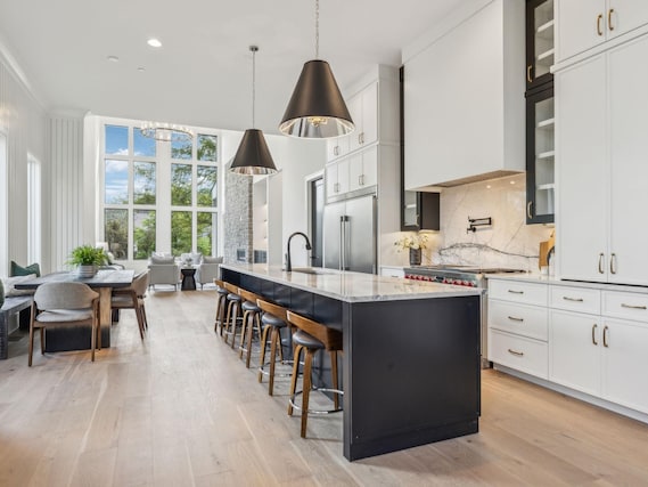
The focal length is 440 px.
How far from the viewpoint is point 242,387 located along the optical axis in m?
3.31

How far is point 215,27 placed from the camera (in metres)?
4.23

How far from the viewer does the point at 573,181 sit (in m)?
3.07

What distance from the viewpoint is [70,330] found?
451 centimetres

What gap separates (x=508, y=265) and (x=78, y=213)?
668 centimetres

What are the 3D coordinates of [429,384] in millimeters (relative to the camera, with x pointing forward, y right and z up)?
(2403, 580, -774)

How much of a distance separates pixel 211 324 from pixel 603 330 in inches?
180

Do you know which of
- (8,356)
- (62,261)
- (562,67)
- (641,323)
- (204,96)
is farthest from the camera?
(62,261)

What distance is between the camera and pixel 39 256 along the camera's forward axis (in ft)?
22.1

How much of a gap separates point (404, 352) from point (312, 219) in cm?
611

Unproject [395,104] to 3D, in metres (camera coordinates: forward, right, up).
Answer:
(5.14, 0.84, 1.63)

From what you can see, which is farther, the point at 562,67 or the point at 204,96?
the point at 204,96

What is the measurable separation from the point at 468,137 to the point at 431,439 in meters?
2.63

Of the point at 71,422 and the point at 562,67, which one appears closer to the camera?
the point at 71,422

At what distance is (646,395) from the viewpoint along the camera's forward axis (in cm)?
259

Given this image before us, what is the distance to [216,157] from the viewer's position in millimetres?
14576

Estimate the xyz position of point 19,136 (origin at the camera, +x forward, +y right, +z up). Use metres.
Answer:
(5.76, -4.03, 1.42)

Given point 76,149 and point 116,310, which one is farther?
point 76,149

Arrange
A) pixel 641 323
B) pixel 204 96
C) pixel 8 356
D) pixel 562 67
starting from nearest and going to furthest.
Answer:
pixel 641 323, pixel 562 67, pixel 8 356, pixel 204 96

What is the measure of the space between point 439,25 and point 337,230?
2697mm

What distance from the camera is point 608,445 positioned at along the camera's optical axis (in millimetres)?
2376

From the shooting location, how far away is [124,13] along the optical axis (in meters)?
3.94

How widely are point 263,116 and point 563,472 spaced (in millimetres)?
6204
